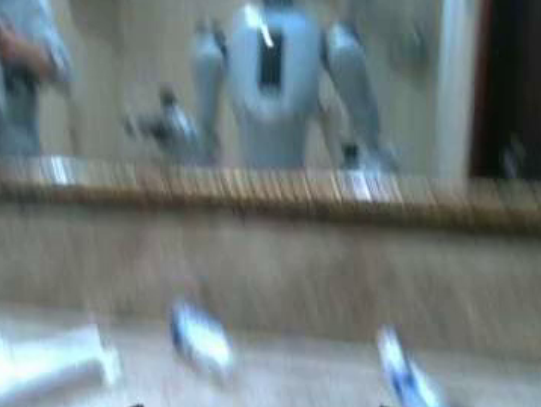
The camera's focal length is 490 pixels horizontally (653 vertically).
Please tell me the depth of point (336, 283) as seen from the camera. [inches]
Seen from the camera, point (336, 283) lies at a depth of 26.5 inches.

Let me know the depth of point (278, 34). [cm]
From the viewpoint of this photo, point (278, 34) is 146.9 centimetres away.

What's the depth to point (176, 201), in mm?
Point (176, 201) lies at roughly 694 millimetres from the camera.

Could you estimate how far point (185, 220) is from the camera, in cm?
Point (185, 220) sits 70.0 centimetres from the camera.

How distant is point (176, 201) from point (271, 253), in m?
In the real scene, point (271, 253) and point (176, 201) are separated by 0.146 metres, point to point.

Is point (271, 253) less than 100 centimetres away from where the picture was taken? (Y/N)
Y.

